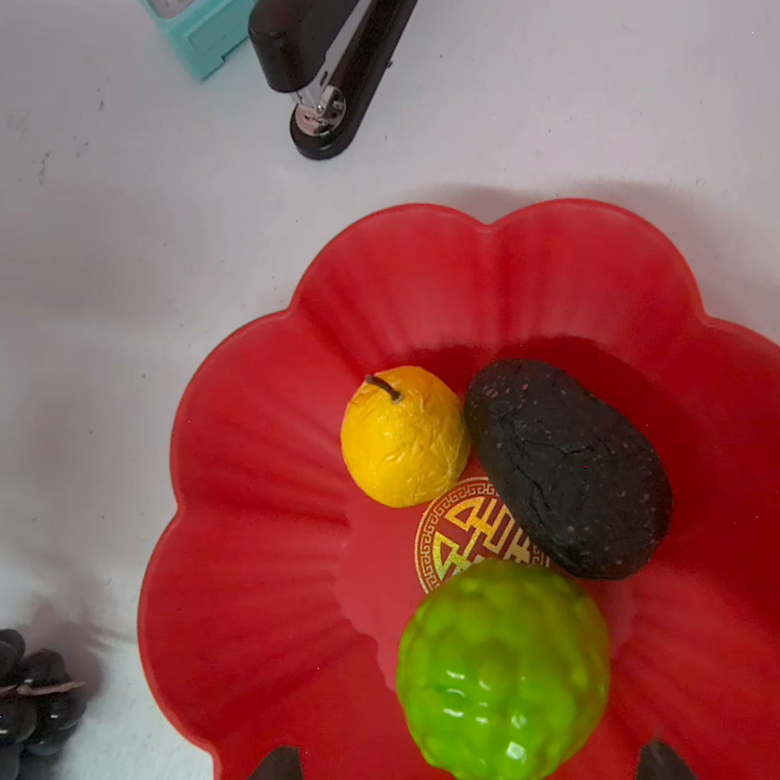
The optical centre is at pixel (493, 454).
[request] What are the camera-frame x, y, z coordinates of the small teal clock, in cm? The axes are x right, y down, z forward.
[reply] (-13.9, -23.1, 30.5)
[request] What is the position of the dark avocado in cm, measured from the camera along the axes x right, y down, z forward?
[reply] (3.5, 0.4, 18.1)
